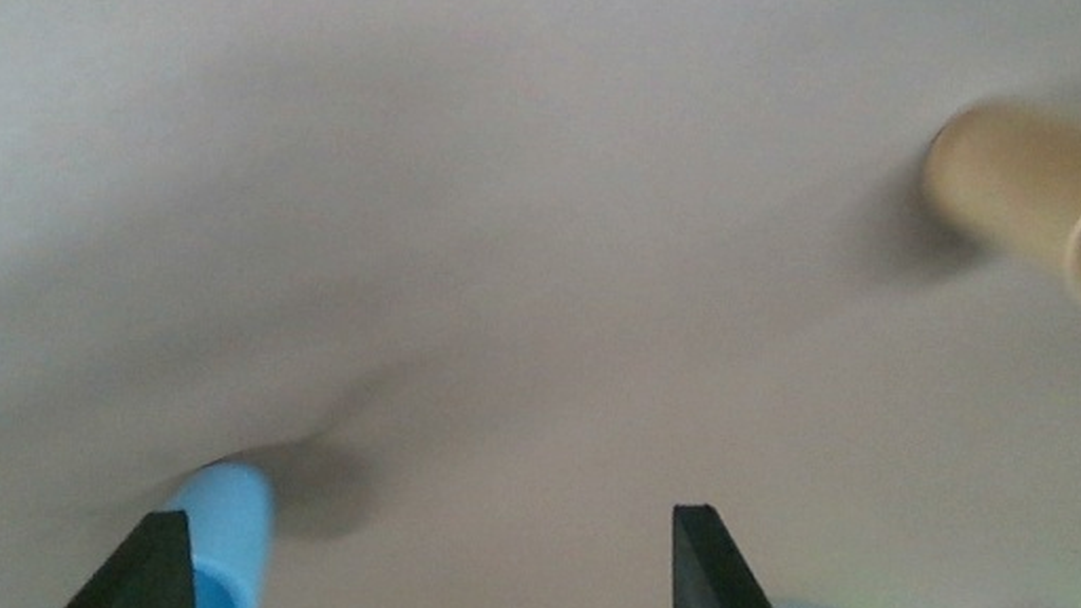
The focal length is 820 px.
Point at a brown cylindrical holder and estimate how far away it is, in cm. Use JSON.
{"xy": [1058, 188], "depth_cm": 38.4}
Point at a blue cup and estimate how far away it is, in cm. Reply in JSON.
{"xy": [226, 499], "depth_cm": 49.9}
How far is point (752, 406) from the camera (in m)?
0.54
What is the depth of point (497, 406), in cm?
53.3
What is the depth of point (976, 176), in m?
0.44
